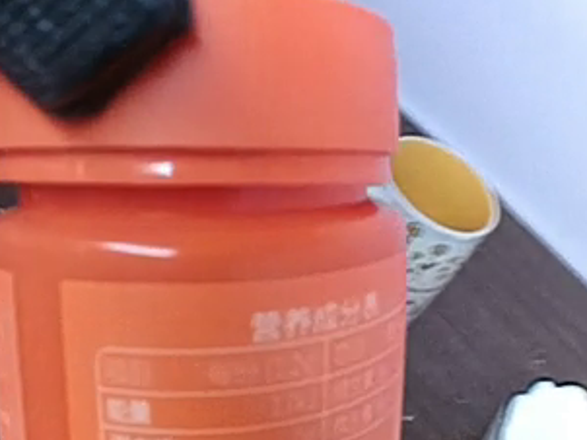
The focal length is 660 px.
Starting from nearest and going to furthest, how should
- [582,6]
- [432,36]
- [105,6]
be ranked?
[105,6]
[582,6]
[432,36]

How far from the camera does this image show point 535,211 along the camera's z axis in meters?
0.663

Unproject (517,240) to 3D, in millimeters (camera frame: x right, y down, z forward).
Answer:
(218, 23, 620)

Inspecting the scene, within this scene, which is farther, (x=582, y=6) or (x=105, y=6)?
(x=582, y=6)

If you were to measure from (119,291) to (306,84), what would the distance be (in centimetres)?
2.6

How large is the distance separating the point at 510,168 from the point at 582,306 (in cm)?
16.4

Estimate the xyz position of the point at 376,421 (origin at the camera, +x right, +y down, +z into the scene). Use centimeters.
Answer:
(1.0, 2.3, 7.2)

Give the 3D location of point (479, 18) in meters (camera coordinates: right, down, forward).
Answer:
(0.193, -0.199, 0.634)

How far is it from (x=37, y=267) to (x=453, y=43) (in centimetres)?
65.9

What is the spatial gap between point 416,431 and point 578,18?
1.312 ft

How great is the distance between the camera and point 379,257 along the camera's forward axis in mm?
70

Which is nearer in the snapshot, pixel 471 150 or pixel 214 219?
pixel 214 219

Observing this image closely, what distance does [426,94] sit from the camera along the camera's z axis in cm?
70.3

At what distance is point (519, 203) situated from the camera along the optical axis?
669mm

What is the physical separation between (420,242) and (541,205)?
32.3cm

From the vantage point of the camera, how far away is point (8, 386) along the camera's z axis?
0.212 feet

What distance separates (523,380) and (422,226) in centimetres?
19.8

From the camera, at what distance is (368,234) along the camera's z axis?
69 millimetres

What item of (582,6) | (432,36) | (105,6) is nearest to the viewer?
(105,6)

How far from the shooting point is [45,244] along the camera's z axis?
0.059 m

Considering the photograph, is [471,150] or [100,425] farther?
[471,150]

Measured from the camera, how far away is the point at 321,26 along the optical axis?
0.204 feet

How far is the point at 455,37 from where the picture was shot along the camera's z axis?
2.158 ft
